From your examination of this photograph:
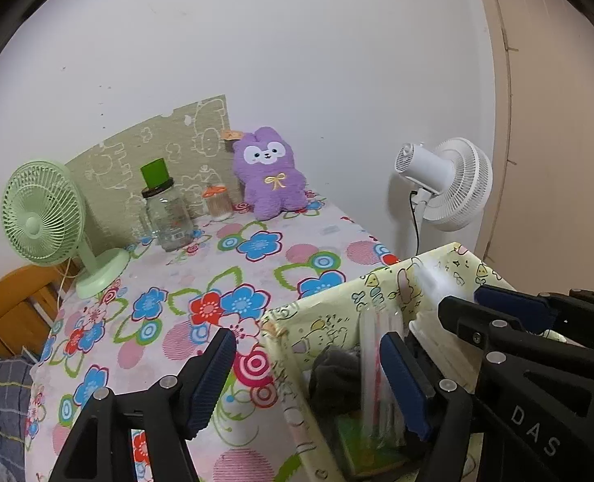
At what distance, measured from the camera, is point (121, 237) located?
55.0cm

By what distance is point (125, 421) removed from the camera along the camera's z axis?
0.054m

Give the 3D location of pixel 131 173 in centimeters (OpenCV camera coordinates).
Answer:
(-40.0, -17.5, 49.7)

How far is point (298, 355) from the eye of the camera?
7.66 inches

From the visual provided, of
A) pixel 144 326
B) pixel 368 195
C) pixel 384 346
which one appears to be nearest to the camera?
pixel 384 346

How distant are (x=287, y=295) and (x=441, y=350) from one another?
217 mm

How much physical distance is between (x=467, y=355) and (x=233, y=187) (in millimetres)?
599

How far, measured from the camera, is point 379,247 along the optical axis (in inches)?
14.90

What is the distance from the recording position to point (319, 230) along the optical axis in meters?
0.451

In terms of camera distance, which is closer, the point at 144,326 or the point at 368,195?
the point at 144,326

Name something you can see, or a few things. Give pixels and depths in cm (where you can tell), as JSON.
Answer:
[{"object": "white floor fan", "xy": [454, 183], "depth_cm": 56.1}, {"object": "small toothpick jar", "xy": [219, 204], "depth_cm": 53.8}, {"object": "purple plush bunny", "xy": [269, 171], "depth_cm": 50.1}, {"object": "wooden chair", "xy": [14, 304]}, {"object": "yellow cartoon-print fabric box", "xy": [369, 293], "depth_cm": 18.7}, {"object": "green lid", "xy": [155, 174], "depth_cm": 41.2}]

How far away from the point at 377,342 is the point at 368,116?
66.2 cm

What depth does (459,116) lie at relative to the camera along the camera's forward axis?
72.3cm

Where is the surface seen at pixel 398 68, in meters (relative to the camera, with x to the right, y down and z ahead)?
(0.294, -0.534, 0.582)

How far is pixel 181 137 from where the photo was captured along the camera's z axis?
510mm

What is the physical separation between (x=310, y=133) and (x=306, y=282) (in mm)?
437

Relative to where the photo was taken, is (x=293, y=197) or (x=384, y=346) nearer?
(x=384, y=346)

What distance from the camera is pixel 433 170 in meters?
0.569
